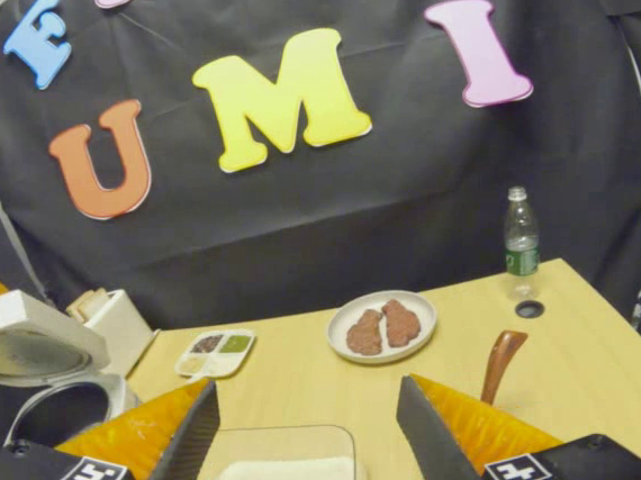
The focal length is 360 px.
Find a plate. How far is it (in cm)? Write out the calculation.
Position in the image: (372, 300)
Edges: (327, 338), (435, 316)
Apparent span = √((435 - 327)² + (338 - 316)²) = 110 px
Real span ≈ 19.8 cm
Distance = focal length × real span / apparent span = 360 × 19.8 / 110 = 64.8 cm
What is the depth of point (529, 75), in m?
0.616
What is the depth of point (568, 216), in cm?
69.0
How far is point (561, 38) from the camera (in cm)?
56.1
